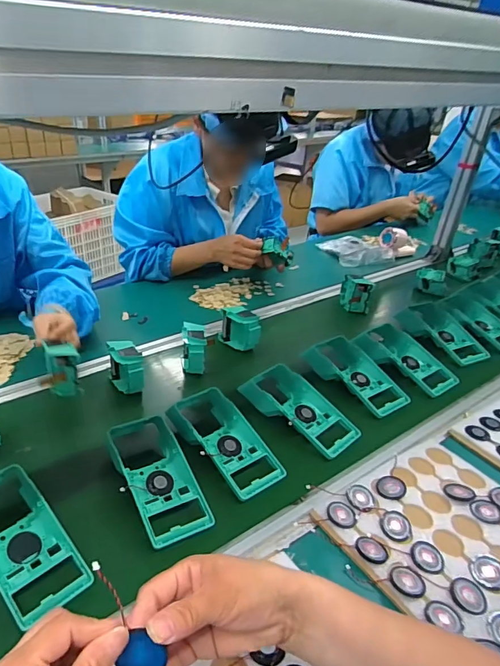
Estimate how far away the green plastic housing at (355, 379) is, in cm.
76.9
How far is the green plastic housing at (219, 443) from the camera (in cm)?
62.2
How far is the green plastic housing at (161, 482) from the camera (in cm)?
56.2
